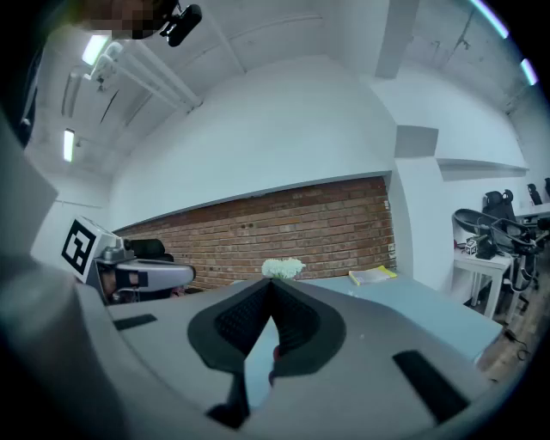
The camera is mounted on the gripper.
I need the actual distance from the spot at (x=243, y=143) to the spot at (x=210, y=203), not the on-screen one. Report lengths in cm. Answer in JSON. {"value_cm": 58}
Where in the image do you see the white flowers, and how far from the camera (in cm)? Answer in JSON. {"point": [281, 268], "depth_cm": 36}
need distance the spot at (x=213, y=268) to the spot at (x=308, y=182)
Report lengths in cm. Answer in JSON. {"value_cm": 109}
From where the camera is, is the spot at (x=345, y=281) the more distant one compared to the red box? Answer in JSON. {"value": null}
